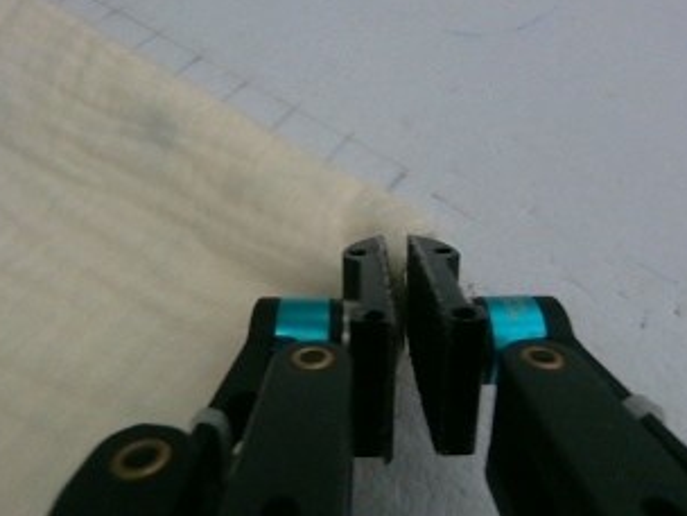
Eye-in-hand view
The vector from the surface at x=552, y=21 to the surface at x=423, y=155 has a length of 0.082 meters.
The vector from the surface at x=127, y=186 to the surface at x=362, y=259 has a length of 0.062 meters.
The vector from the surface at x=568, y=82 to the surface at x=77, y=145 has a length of 0.150 meters.
